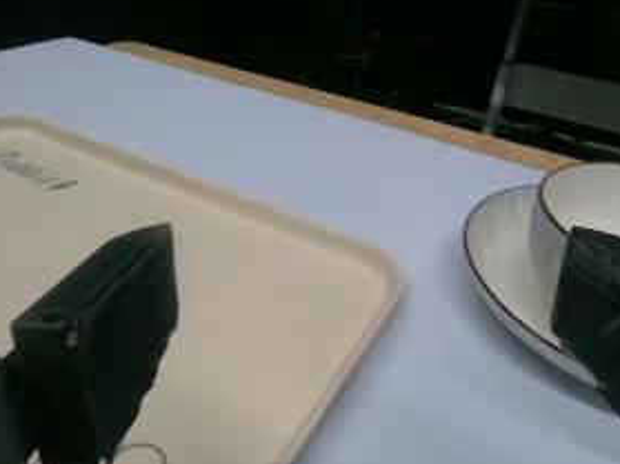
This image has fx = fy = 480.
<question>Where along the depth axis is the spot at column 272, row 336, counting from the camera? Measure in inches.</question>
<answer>It's roughly 9.6 inches from the lens.</answer>
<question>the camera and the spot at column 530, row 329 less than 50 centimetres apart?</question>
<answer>yep</answer>
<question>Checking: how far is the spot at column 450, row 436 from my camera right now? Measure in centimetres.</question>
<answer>It's 20.6 centimetres away.</answer>
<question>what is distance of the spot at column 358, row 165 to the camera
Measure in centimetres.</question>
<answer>I'd say 40.8 centimetres.</answer>
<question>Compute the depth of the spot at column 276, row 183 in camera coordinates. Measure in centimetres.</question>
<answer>Looks like 37.4 centimetres.</answer>
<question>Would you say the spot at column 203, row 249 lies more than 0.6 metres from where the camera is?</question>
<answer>nope</answer>
